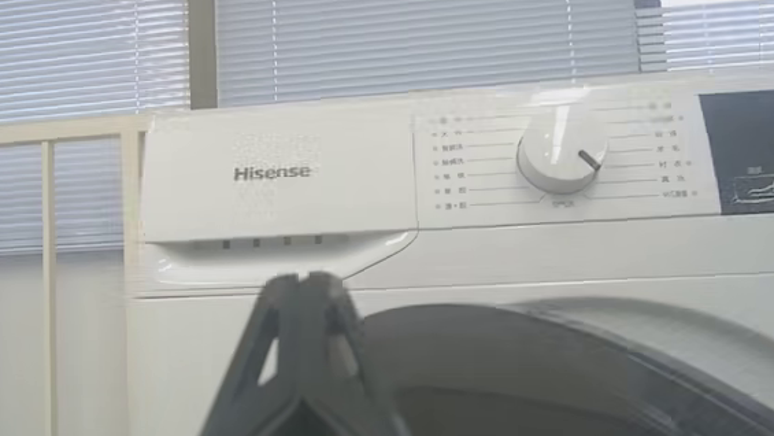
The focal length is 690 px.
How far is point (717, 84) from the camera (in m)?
0.425
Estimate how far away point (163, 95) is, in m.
1.246
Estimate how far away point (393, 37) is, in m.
1.236
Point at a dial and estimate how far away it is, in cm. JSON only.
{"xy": [560, 151], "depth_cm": 41.6}
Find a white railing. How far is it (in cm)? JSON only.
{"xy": [110, 128], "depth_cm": 119.2}
